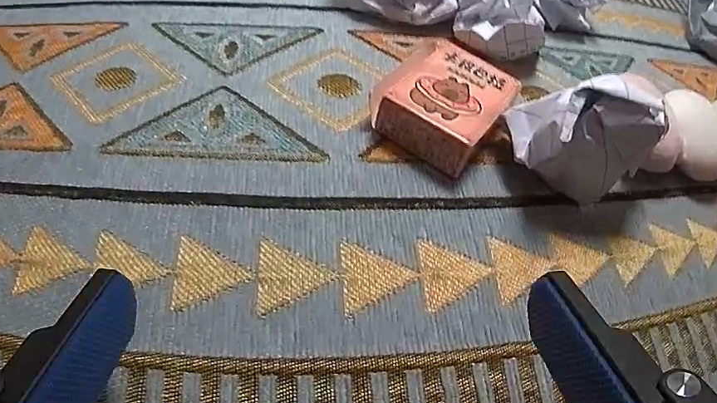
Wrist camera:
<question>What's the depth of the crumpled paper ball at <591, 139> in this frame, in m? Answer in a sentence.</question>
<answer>The camera sees the crumpled paper ball at <591, 139> at a depth of 0.161 m.</answer>
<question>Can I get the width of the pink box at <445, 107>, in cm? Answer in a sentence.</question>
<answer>A grasp on the pink box at <445, 107> requires a jaw opening of about 4.7 cm.</answer>
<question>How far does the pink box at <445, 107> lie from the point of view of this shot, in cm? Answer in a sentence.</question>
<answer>Along the camera's viewing axis, the pink box at <445, 107> is 19.1 cm out.</answer>
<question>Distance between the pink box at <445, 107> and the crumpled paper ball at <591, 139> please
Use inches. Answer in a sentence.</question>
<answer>The direct distance between the pink box at <445, 107> and the crumpled paper ball at <591, 139> works out to 2.2 in.</answer>
